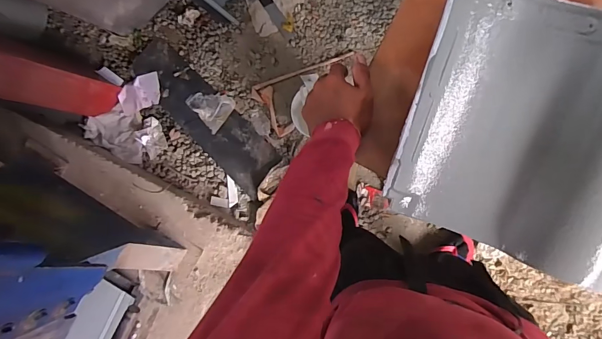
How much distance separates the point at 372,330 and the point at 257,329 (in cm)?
17.6

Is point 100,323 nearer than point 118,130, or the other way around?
point 100,323

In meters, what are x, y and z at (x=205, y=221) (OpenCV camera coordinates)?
(-0.357, 0.194, 1.392)

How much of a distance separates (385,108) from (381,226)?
86.6cm

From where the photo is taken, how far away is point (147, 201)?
4.549 ft

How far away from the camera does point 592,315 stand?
117.2 cm

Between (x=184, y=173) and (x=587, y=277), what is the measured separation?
1.339m

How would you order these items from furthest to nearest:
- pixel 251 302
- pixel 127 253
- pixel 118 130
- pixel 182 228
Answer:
pixel 118 130 → pixel 182 228 → pixel 127 253 → pixel 251 302

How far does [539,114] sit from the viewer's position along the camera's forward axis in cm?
46.2

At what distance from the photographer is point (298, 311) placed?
0.264 meters

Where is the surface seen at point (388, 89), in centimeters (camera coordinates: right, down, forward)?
(12.6, -11.6, 52.0)

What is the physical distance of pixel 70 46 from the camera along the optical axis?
1575 millimetres

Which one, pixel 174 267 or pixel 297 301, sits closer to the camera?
pixel 297 301

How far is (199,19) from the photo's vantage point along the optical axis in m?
1.434

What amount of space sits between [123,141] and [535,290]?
1625mm

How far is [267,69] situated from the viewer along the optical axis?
1.382 metres

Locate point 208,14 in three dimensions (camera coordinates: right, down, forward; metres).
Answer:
(-0.355, -0.599, 1.418)

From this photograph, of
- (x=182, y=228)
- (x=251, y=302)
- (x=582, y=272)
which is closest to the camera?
(x=251, y=302)

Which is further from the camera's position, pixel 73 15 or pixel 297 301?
pixel 73 15

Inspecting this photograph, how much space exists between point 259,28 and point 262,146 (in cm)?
44.1

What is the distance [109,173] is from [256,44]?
720mm

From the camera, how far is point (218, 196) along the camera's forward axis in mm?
1441

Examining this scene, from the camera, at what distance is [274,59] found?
1.374 metres
